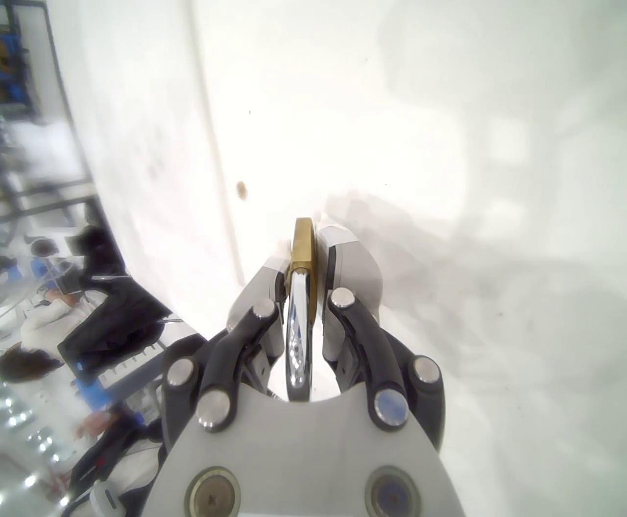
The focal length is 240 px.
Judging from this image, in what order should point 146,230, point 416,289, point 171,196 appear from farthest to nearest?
point 146,230, point 171,196, point 416,289

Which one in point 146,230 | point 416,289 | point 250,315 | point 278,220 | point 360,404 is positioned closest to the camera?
point 360,404

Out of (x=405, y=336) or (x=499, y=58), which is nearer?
(x=499, y=58)

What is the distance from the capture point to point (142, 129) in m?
0.22

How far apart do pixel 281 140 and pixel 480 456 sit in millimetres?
231

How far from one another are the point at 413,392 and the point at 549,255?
7.5 centimetres

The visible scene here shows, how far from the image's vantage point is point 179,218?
9.69 inches

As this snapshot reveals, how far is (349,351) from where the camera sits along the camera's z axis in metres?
0.07

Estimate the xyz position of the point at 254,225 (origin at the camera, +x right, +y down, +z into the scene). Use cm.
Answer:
(-4.3, -1.7, 17.9)

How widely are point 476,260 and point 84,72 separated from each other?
1.458 feet

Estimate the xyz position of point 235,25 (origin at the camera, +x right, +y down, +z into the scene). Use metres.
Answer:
(-0.041, -0.122, 0.122)

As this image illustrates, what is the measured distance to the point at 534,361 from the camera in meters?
0.10

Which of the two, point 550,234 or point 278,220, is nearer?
point 550,234

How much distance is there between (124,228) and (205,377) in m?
0.45

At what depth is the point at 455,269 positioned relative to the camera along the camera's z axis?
0.11 metres

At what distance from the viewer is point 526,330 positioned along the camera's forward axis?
97mm

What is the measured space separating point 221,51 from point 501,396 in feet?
0.81

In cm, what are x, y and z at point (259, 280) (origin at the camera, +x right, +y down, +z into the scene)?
(-2.1, 1.4, 9.9)

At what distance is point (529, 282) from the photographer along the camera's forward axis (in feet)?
0.30

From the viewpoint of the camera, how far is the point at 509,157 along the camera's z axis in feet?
0.26

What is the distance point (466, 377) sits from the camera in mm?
123

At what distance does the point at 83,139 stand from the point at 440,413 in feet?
1.84

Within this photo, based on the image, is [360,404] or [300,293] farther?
[300,293]
